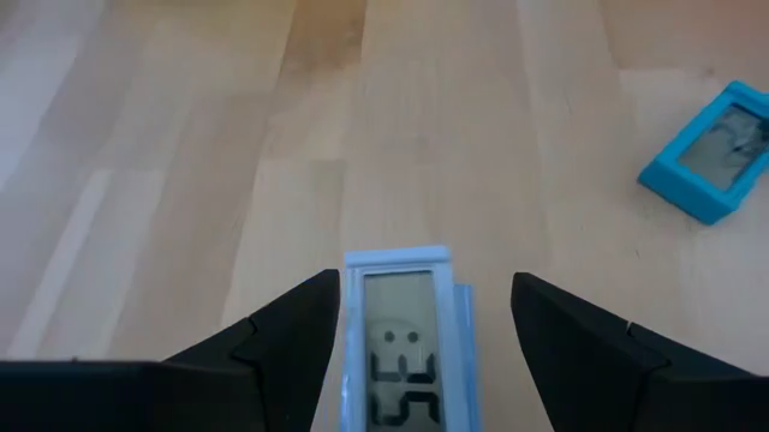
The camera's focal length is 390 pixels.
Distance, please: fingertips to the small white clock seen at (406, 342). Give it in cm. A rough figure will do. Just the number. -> 2
